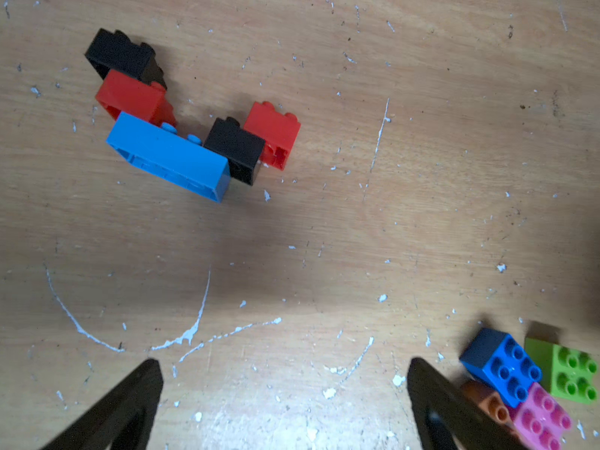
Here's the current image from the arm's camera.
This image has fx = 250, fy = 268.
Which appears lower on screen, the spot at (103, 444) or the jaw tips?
the spot at (103, 444)

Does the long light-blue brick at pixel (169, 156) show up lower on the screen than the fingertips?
no

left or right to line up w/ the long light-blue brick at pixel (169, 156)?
left

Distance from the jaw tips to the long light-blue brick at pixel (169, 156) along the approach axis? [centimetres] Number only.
8.0

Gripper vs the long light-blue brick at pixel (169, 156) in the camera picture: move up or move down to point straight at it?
up

